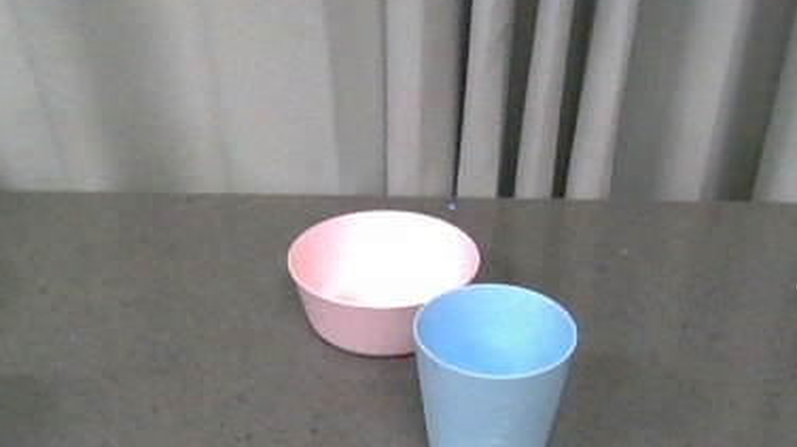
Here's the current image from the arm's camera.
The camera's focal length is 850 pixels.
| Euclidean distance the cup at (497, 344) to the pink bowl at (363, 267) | 17 cm |
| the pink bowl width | 11 cm |
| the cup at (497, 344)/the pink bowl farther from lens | the pink bowl |
